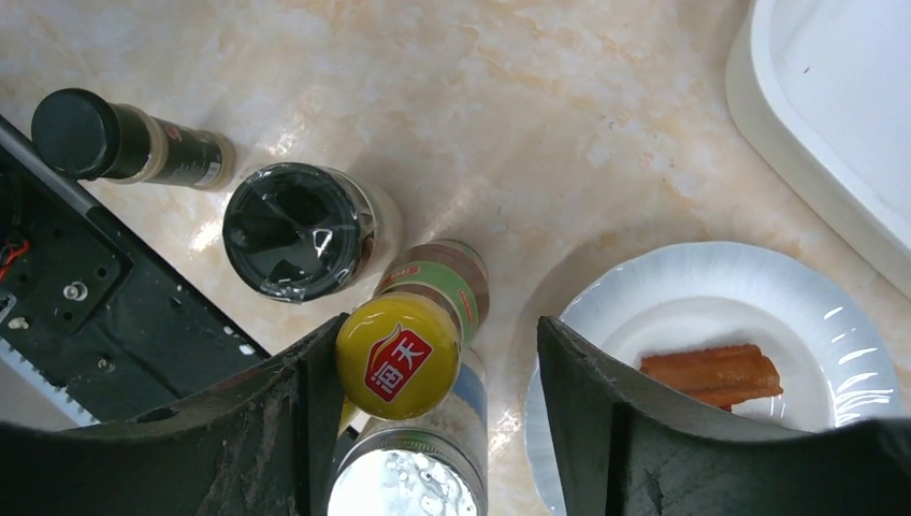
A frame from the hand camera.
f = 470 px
distance between the white plate at x=707, y=295 and the black-lidded jar at x=99, y=139	32.0 cm
the black-lidded jar at x=99, y=139 grasp width	3.7 cm
the black-lidded jar at x=99, y=139 observed depth	20.7 cm
